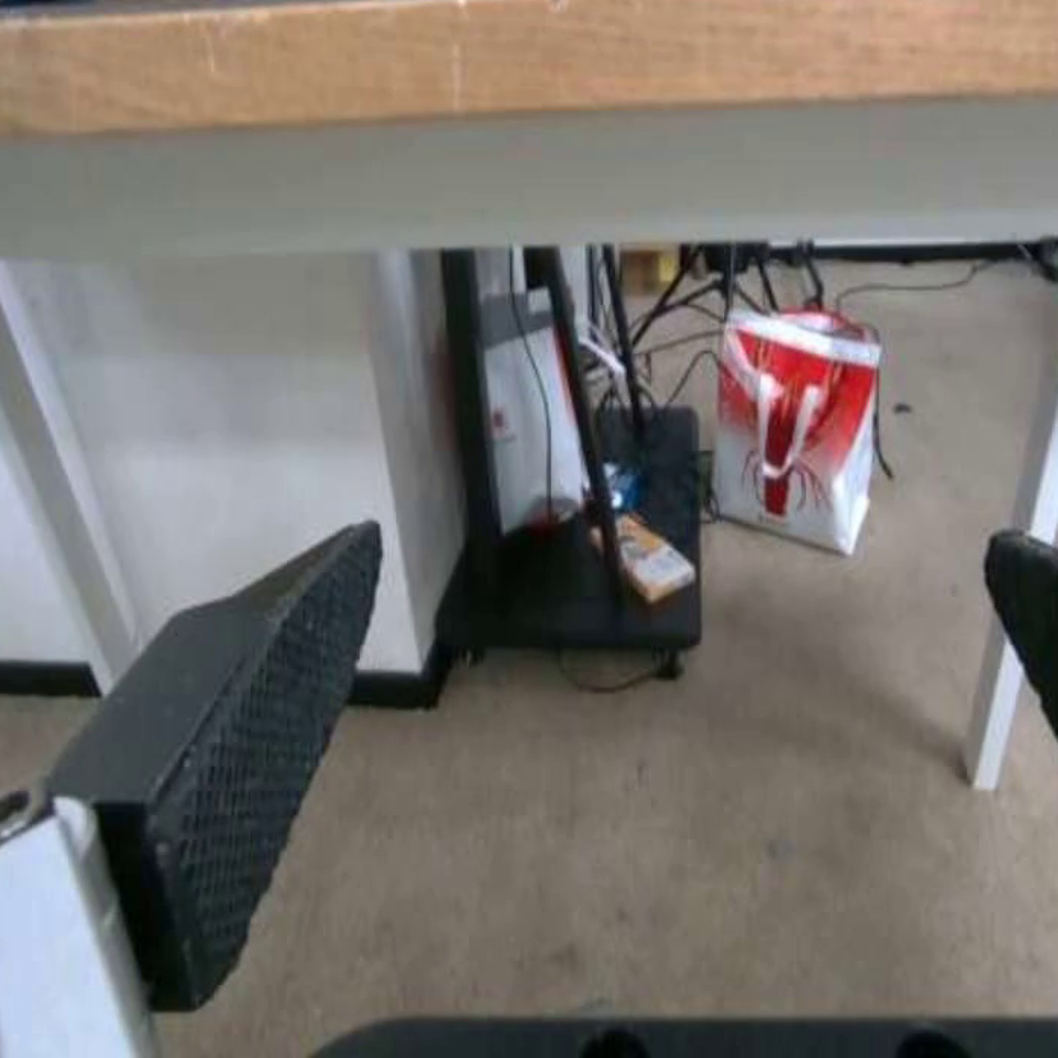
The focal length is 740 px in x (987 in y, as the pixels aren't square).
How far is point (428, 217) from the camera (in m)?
0.28
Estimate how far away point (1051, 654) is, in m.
0.10
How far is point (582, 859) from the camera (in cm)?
91.5
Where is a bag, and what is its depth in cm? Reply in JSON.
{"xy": [799, 369], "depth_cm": 131.1}
